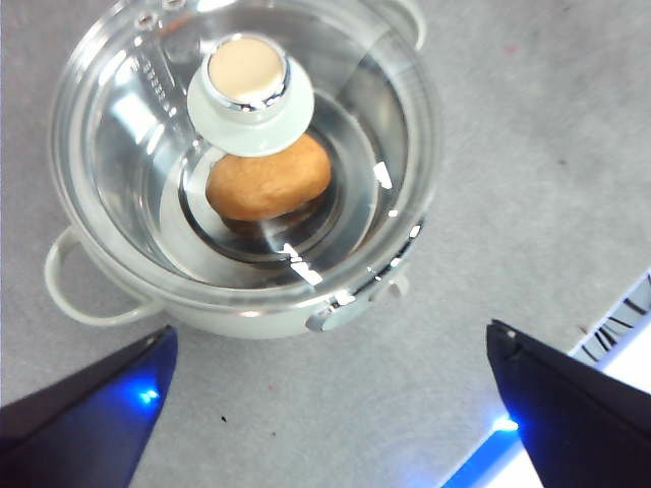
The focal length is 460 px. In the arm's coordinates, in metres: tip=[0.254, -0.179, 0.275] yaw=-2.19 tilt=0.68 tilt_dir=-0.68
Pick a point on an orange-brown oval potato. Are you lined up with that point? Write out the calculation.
Orange-brown oval potato: pixel (247, 188)
Going straight down, the gripper lands at: (318, 377)
Offset right in the picture ≈ -0.048 m
Offset up in the picture ≈ 0.113 m
Picture right, in the arm's axes = (cos(yaw), sin(yaw)) = (cos(-2.19), sin(-2.19)) = (-0.580, -0.814)
Picture up, in the arm's axes = (-sin(yaw), cos(yaw)) = (0.814, -0.580)
Move = offset right × picture right + offset up × picture up = -0.048 × (-0.580, -0.814) + 0.113 × (0.814, -0.580) = (0.120, -0.026) m
Target = tip + move = (0.254, -0.179) + (0.120, -0.026) = (0.374, -0.205) m
Length of the move = √(0.120² + (-0.026)²) = 0.123 m
Lined up (within 0.02 m)? 0.123 ≥ 0.02, so no
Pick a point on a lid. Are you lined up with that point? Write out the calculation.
Lid: pixel (134, 158)
Going straight down, the gripper lands at: (318, 377)
Offset right in the picture ≈ -0.130 m
Offset up in the picture ≈ 0.144 m
Picture right, in the arm's axes = (cos(yaw), sin(yaw)) = (cos(-2.19), sin(-2.19)) = (-0.580, -0.814)
Picture up, in the arm's axes = (-sin(yaw), cos(yaw)) = (0.814, -0.580)
Move = offset right × picture right + offset up × picture up = -0.130 × (-0.580, -0.814) + 0.144 × (0.814, -0.580) = (0.193, 0.022) m
Target = tip + move = (0.254, -0.179) + (0.193, 0.022) = (0.447, -0.157) m
Length of the move = √(0.193² + 0.022²) = 0.194 m
Lined up (within 0.02 m)? 0.194 ≥ 0.02, so no
